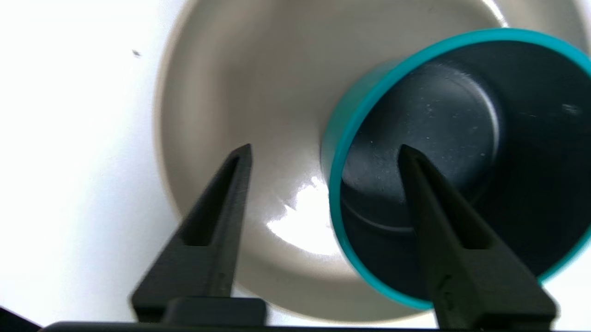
The distance from the camera to the plate at (240, 82) comes out to 0.17 meters.
Of the point at (419, 130) and the point at (196, 282), the camera is closer to the point at (196, 282).
Seen from the camera, the point at (493, 246) lies at a depth of 0.09 meters.
The plate at (240, 82) and the point at (102, 238) are 0.13 meters apart.
distance from the point at (413, 29) to the point at (493, 246) is roughly 0.13 meters
Measured in 3D, the distance from the point at (111, 66) to the point at (302, 210) is 0.14 meters.
